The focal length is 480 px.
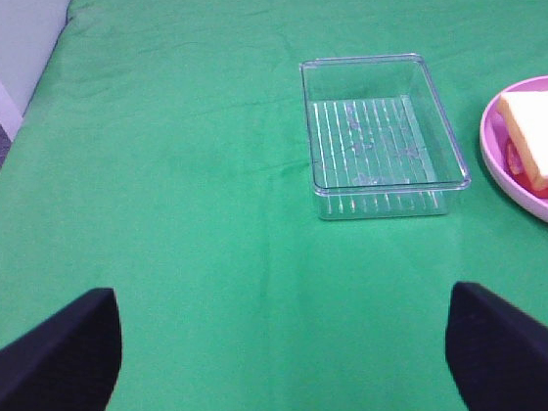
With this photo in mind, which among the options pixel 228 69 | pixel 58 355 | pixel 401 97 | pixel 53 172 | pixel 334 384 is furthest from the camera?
pixel 228 69

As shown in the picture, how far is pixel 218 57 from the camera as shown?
615 millimetres

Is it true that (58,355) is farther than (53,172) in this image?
No

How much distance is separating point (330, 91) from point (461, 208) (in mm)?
199

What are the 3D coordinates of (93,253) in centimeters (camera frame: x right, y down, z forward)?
(-15.9, 4.2, 43.1)

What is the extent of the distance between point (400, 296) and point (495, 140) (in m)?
0.210

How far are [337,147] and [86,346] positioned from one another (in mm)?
424

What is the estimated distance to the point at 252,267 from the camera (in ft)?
1.361

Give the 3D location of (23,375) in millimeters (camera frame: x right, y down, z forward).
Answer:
(-40, 27, 80)

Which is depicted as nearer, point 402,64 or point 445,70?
point 402,64

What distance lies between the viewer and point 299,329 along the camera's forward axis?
0.378 meters

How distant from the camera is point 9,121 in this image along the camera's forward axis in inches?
22.08

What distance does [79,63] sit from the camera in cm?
61.7

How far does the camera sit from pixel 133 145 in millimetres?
517

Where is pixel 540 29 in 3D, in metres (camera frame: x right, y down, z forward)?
(0.348, -0.230, 0.625)

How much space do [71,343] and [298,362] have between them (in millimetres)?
287

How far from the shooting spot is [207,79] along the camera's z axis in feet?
1.918

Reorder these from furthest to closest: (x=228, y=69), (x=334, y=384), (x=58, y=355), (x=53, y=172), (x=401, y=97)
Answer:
1. (x=228, y=69)
2. (x=401, y=97)
3. (x=53, y=172)
4. (x=334, y=384)
5. (x=58, y=355)

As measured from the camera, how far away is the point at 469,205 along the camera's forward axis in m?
0.447

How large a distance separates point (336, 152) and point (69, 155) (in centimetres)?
27.9

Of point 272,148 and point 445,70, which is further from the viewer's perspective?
point 445,70

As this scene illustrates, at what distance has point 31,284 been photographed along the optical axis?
415mm

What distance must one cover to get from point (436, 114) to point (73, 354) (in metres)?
0.438
